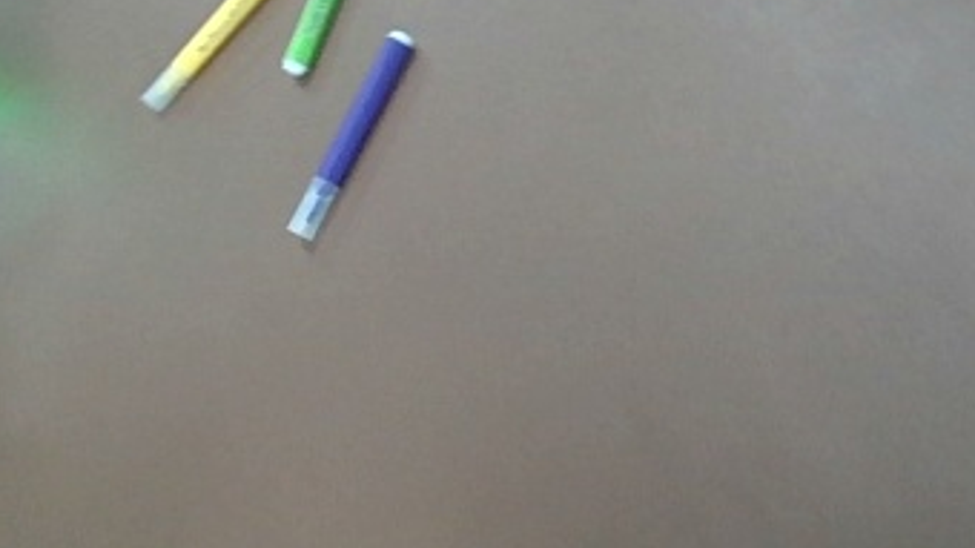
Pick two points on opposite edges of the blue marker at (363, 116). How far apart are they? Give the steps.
Actual size: about 13.1 cm
Edges: (301, 235), (406, 34)
Size in pixels = sqrt((406 - 301)^2 + (235 - 34)^2) = 227 px
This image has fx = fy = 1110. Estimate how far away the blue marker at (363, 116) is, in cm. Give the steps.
Distance from the camera = focal length * actual size / size in pixels = 1110 * 13.1 / 227 = 64.1 cm
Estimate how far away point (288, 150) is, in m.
0.68
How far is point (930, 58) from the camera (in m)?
0.47
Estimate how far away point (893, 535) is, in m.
0.41
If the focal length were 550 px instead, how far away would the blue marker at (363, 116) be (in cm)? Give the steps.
Distance from the camera = focal length * actual size / size in pixels = 550 * 13.1 / 227 = 31.7 cm
